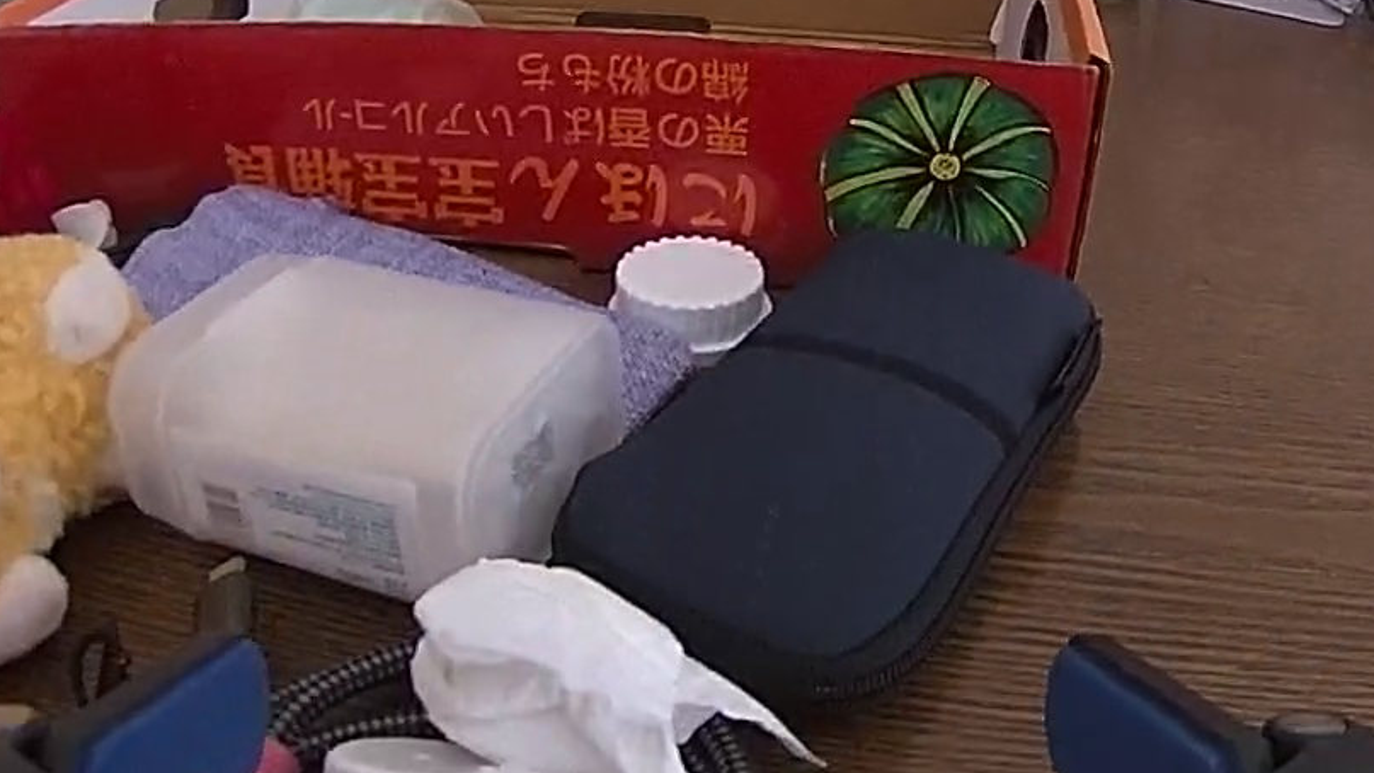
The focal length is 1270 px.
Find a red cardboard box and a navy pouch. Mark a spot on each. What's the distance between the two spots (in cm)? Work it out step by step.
Red cardboard box: pixel (778, 65), depth ≈ 30.6 cm
Navy pouch: pixel (807, 511), depth ≈ 22.3 cm
Gap in the image plane ≈ 9.8 cm
Depth gap = 30.6 − 22.3 = 8.3 cm
Straight-line distance = √(gap in the image plane² + depth gap²) = √(9.8² + 8.3²) = 12.8 cm
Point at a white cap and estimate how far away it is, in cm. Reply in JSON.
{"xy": [704, 288], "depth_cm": 31.3}
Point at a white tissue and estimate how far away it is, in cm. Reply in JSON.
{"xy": [542, 673], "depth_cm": 17.9}
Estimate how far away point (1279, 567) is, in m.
0.24
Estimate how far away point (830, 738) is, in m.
0.21
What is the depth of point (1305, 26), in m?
0.59
